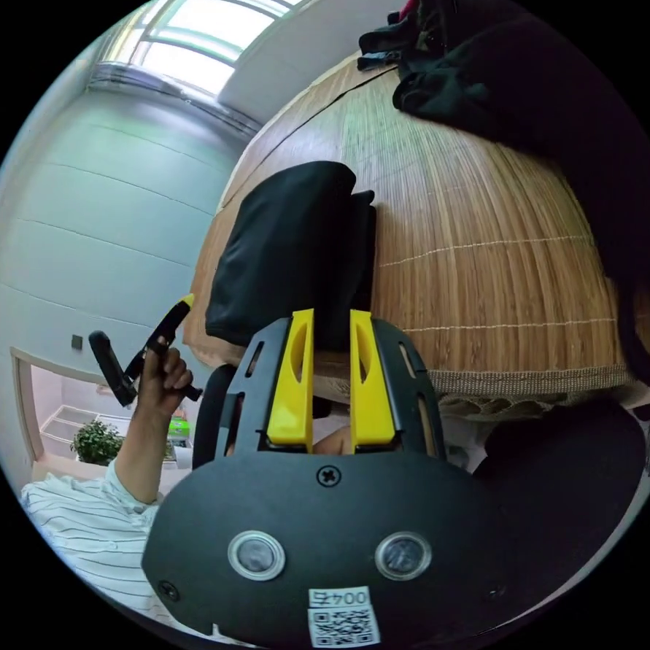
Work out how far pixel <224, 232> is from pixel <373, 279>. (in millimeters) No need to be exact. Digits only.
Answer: 1007
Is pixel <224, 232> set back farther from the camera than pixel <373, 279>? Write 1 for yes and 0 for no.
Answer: 1
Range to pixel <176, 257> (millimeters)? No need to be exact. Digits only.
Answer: 1686
